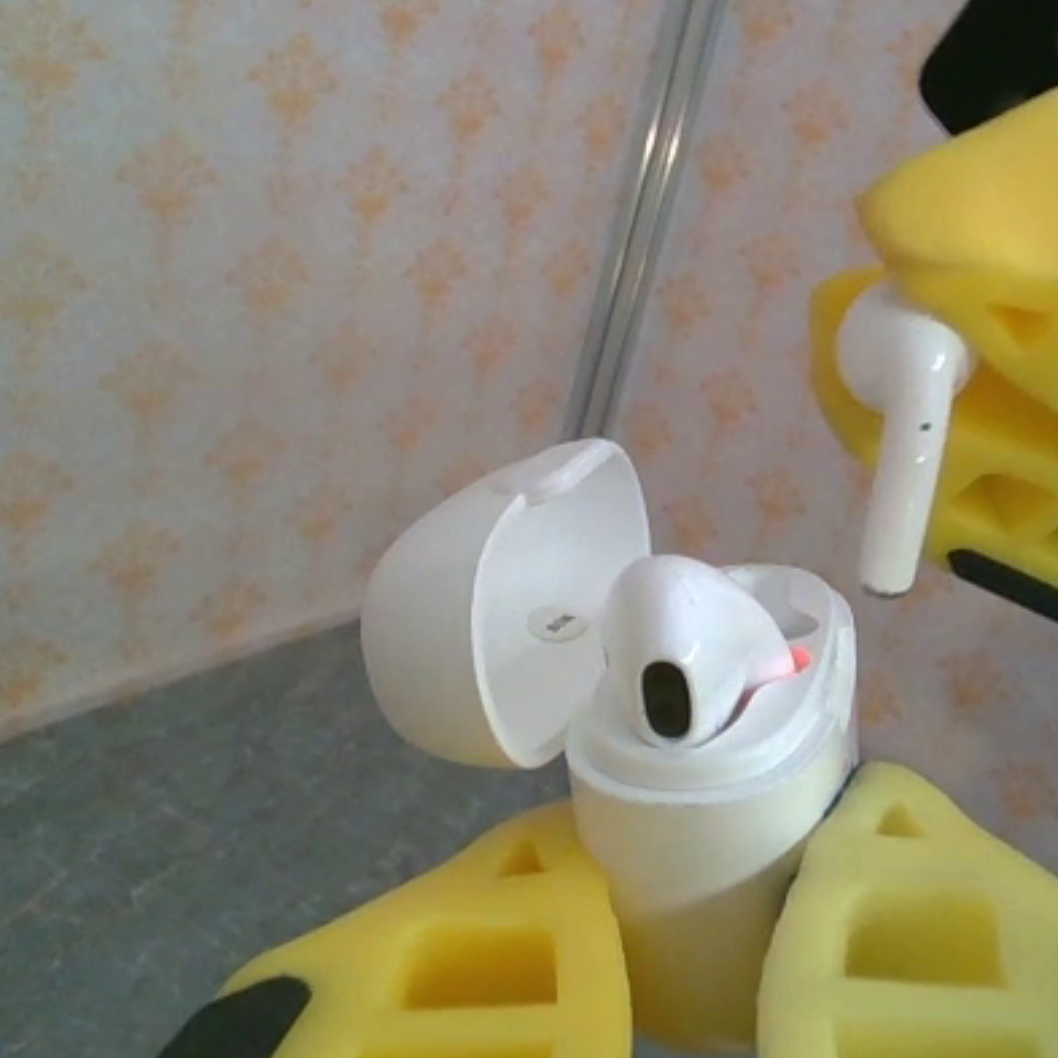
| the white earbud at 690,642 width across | 1.2 cm |
